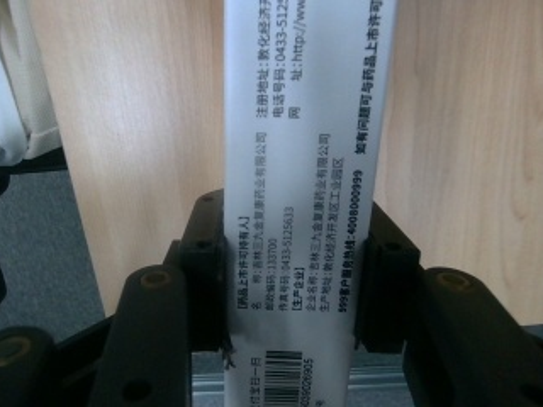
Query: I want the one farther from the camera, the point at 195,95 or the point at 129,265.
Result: The point at 129,265
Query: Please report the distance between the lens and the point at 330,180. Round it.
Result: 8cm
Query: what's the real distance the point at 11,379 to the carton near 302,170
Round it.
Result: 6cm
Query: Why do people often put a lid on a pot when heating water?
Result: A lid keeps heat in, so the water boils faster.
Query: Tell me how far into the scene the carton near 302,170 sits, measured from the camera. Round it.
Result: 7cm
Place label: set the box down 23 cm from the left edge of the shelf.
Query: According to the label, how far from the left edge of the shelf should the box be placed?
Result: The box should be placed 23 cm from the left edge of the shelf.
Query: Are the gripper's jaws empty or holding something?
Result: Holding something
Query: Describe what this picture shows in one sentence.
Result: A black gripper holds a white box printed with Chinese text and a barcode, with a light wooden surface and grey floor behind it.
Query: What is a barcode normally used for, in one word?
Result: Scanning
